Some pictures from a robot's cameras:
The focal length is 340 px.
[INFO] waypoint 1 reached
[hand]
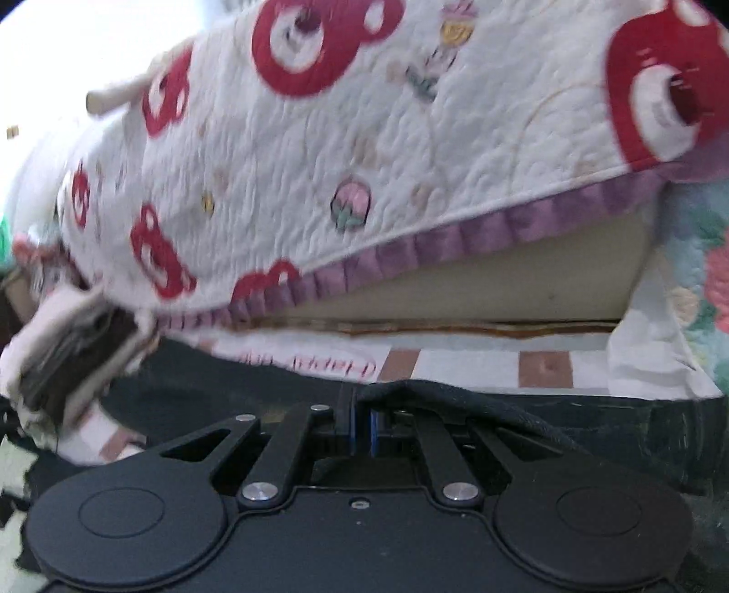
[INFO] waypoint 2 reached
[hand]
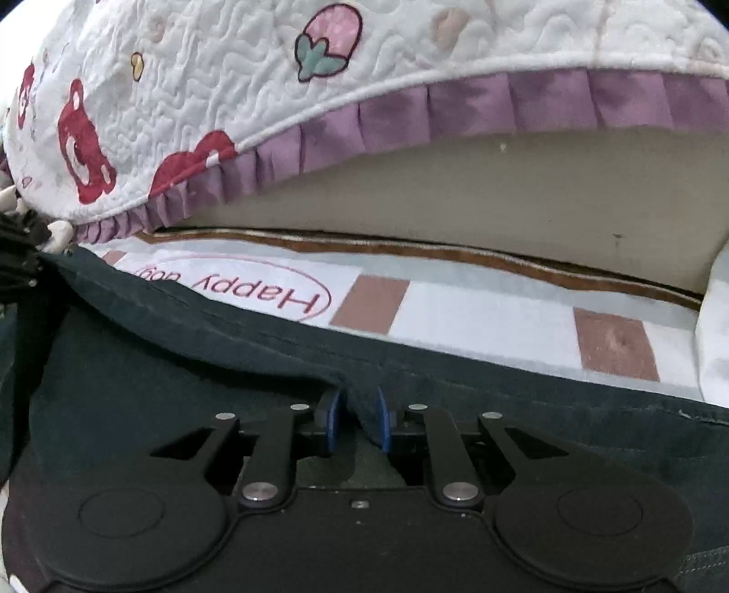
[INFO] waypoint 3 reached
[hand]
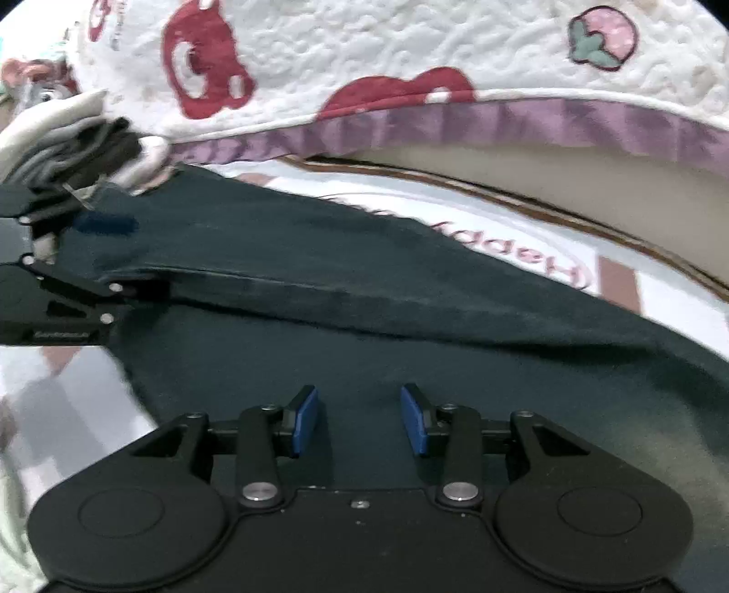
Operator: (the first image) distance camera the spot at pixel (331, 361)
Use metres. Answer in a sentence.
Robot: That's 0.485 meters.
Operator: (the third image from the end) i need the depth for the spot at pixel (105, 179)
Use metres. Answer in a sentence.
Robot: The camera is 0.667 meters from the spot at pixel (105, 179).
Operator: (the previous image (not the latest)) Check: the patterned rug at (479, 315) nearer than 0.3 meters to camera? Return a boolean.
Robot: true
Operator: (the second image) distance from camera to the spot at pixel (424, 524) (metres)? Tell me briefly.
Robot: Approximately 0.049 meters.
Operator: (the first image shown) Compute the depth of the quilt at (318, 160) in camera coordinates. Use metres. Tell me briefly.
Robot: Estimated at 0.427 meters.
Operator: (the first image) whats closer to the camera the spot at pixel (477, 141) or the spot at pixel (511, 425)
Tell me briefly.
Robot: the spot at pixel (511, 425)
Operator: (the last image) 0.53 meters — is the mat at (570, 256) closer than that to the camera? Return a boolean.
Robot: true
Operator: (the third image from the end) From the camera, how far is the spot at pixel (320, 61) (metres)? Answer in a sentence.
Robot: I'd say 0.347 meters.
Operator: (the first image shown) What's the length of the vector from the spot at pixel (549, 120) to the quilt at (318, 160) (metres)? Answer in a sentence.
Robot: It's about 0.296 meters.
